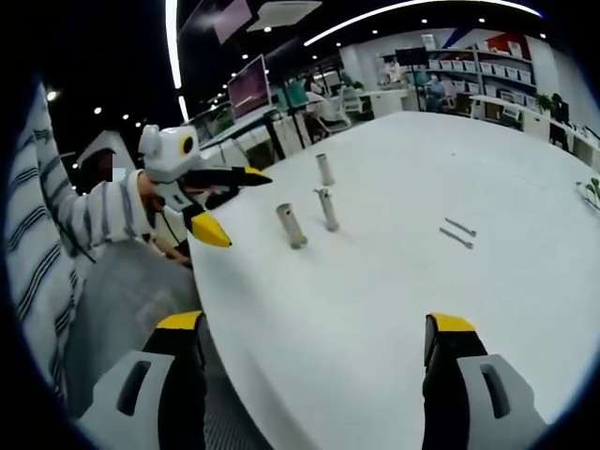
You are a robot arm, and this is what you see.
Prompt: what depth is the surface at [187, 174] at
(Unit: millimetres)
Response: approx. 237 millimetres

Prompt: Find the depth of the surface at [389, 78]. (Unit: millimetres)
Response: approx. 3276 millimetres

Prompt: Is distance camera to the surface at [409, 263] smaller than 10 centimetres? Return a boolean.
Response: false

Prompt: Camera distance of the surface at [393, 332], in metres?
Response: approx. 0.150 metres

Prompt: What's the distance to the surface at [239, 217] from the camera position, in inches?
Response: approx. 16.2 inches

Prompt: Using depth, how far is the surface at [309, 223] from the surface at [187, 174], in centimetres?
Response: approx. 20.4 centimetres

